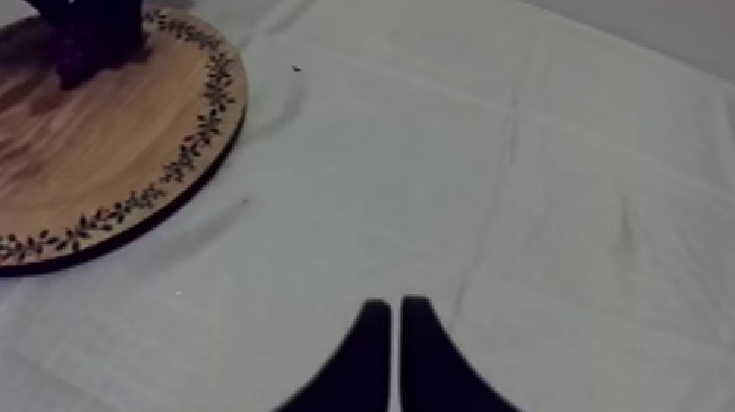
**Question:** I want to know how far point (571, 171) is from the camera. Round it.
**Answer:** 40 centimeters

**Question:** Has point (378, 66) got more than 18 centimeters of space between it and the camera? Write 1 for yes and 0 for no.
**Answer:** 1

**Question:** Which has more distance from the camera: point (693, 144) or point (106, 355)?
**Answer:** point (693, 144)

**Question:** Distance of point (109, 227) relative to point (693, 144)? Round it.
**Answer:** 46 centimeters

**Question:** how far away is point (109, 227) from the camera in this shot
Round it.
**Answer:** 29 centimeters

